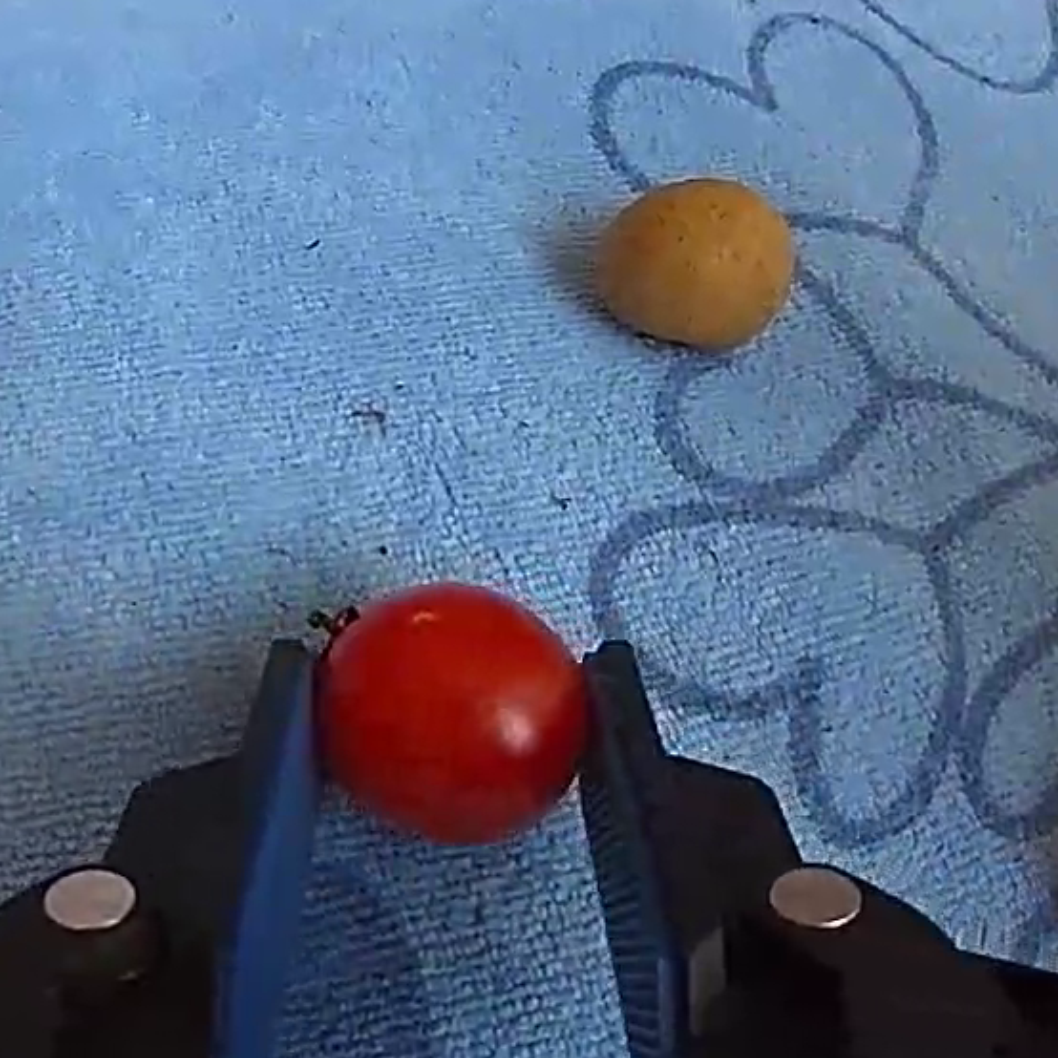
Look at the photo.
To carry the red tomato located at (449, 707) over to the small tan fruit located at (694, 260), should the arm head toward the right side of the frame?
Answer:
yes
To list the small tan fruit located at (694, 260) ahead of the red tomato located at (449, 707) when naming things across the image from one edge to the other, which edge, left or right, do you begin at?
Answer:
right
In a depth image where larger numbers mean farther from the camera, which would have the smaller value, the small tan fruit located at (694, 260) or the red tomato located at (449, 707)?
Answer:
the red tomato
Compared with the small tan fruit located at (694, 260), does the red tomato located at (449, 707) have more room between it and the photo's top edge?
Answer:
yes
